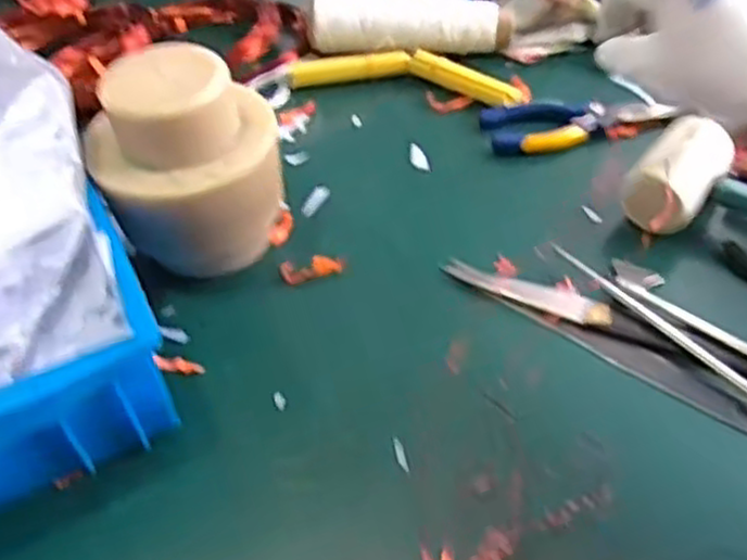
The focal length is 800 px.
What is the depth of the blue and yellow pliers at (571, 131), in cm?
60.3
